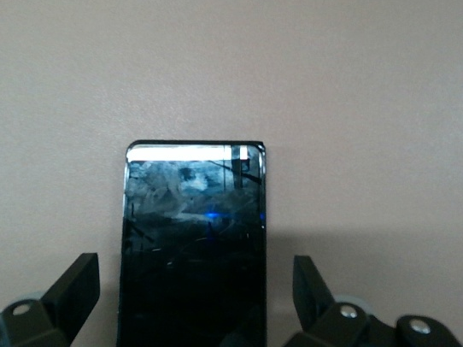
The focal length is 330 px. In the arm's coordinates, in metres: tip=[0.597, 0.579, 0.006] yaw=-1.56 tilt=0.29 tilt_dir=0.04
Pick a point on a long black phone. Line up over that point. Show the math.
Long black phone: at (194, 244)
Where the gripper would land: (199, 263)
Gap right in the image ≈ -0.002 m
Gap up in the image ≈ 0.010 m
Image right, in the arm's axes = (cos(yaw), sin(yaw)) = (cos(-1.56), sin(-1.56)) = (0.011, -1.000)
Image up, in the arm's axes = (-sin(yaw), cos(yaw)) = (1.000, 0.011)
Move = gap right × image right + gap up × image up = -0.002 × (0.011, -1.000) + 0.010 × (1.000, 0.011) = (0.010, 0.002) m
Goal = tip + move = (0.597, 0.579) + (0.010, 0.002) = (0.607, 0.581) m
Length of the move = √(0.010² + 0.002²) = 0.010 m
Already lined up (within 0.02 m)? 0.010 < 0.02, so yes
